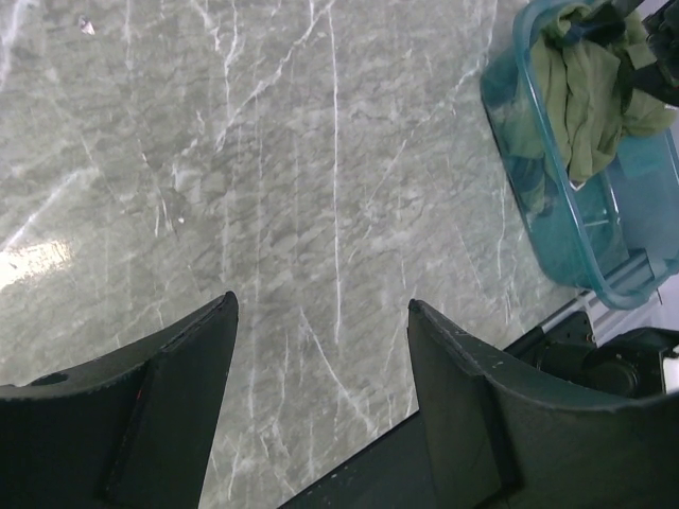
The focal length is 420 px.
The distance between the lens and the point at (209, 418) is 4.8 in.
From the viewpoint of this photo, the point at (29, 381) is 11.0 in away.
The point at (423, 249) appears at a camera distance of 17.5 in.
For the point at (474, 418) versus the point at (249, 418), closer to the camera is the point at (474, 418).
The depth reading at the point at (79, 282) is 11.7 in.
